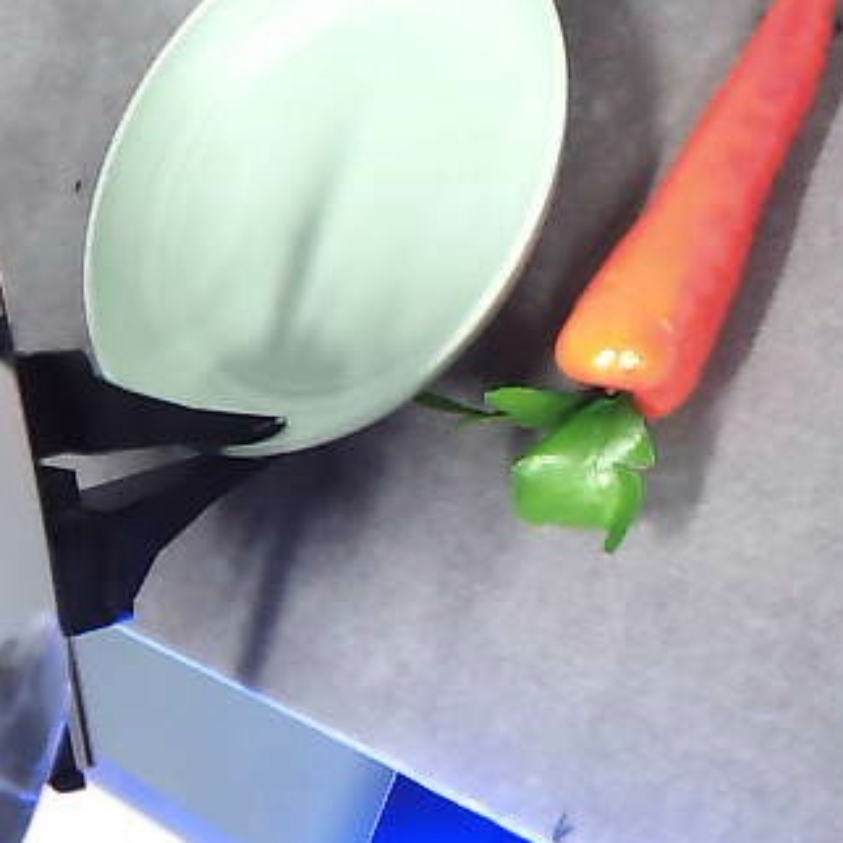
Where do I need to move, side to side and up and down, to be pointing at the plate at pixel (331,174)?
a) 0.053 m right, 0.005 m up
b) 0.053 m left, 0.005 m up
b)

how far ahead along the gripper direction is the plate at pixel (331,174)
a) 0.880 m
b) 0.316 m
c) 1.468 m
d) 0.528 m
b)

